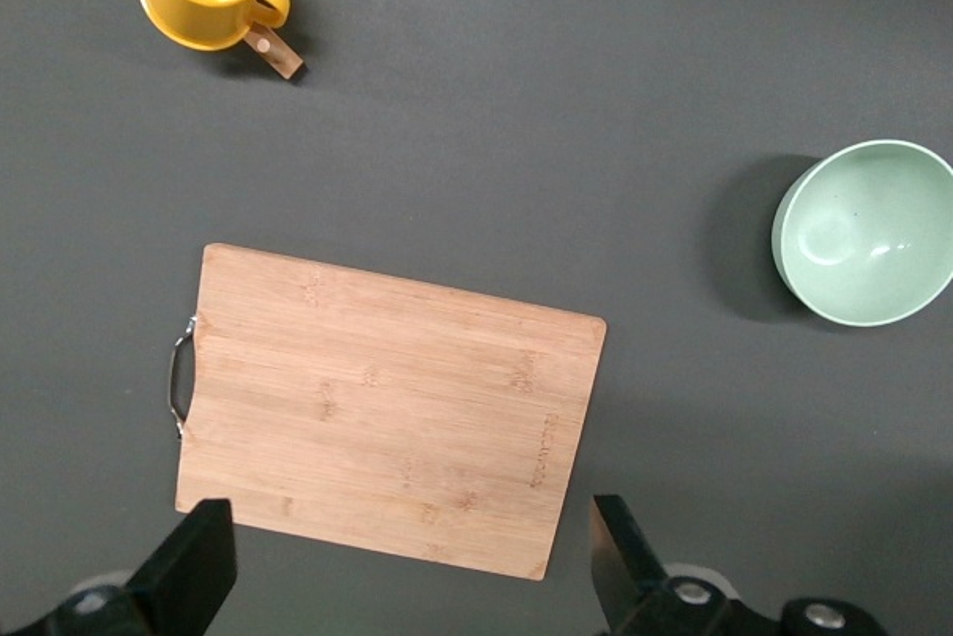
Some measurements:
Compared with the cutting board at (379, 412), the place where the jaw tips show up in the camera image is lower.
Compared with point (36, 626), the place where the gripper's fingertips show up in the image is higher.
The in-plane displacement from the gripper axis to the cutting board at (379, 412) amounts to 52 millimetres to the left and 60 millimetres down.
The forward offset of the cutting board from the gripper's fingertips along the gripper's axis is 350 millimetres.
